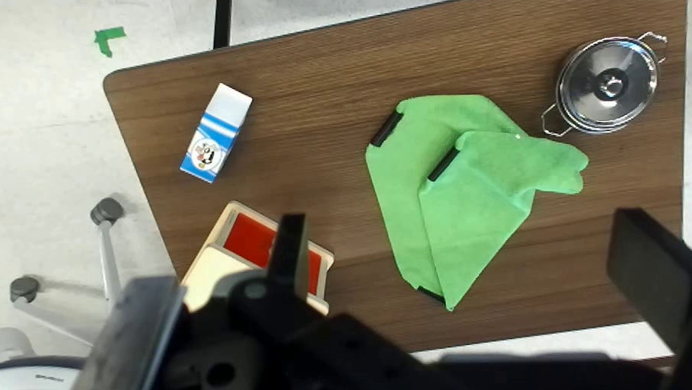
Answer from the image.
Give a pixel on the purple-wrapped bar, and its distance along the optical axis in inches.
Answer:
This photo doesn't show any purple-wrapped bar.
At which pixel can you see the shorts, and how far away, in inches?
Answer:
I'd need a view that shows the shorts, and this one doesn't.
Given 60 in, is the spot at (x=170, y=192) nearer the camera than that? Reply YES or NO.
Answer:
YES.
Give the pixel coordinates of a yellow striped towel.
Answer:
I can't spot any yellow striped towel.
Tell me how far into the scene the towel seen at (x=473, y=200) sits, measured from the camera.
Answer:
25.7 in or so.
